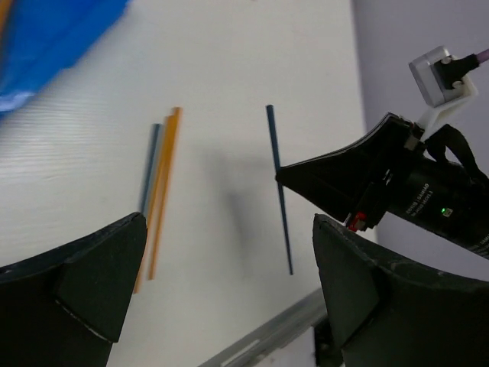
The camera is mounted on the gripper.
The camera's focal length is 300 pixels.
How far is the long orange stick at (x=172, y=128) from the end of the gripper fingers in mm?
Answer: 215 millimetres
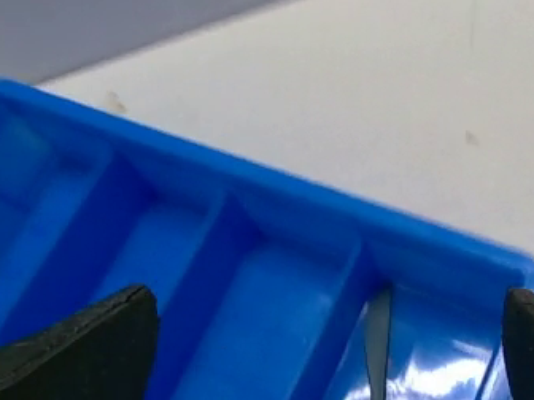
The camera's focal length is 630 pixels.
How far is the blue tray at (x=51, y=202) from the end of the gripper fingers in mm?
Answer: 346 millimetres
